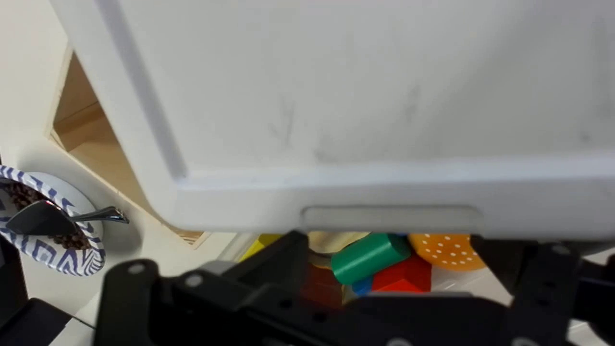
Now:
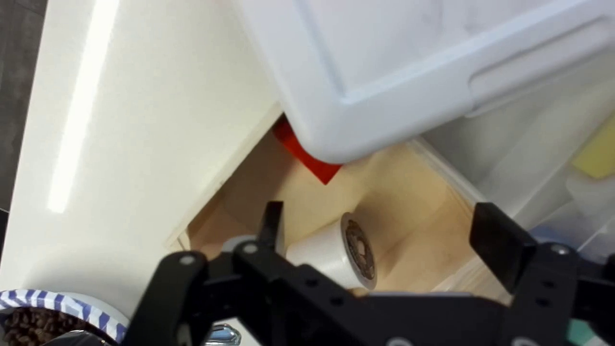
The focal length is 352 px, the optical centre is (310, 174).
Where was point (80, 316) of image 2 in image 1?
[36, 188]
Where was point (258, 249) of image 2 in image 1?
on the gripper
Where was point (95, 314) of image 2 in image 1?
[46, 189]
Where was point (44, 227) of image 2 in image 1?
[15, 120]
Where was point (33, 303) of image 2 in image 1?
[6, 176]
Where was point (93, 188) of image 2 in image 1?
[34, 91]
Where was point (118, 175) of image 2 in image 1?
[47, 81]
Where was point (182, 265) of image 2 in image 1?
on the gripper
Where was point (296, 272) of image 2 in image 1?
on the gripper
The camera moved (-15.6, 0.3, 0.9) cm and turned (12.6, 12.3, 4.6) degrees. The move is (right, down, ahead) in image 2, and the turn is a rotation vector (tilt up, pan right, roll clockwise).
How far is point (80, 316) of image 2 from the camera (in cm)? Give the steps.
Same point in image 1: (36, 188)
Lens distortion: small
Without the rotation = (36, 188) rotated by (-12.6, -12.3, -4.6) degrees = (-125, 314)
Shift in x = -125 - 80 = -205 px
Pixels from centre = -125 - 310 = -435 px
Depth = (focal length × move right - pixels from centre × move ahead) / shift = (352 × (-15.6) - (-435) × 0.9) / (-205) = (-5491.2 - (-391.5)) / (-205) = -5099.7 / (-205) = 24.9 cm
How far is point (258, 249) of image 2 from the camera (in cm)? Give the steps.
Same point in image 1: it moves with the camera, so can't triangulate
Estimated depth ≈ 11.5 cm
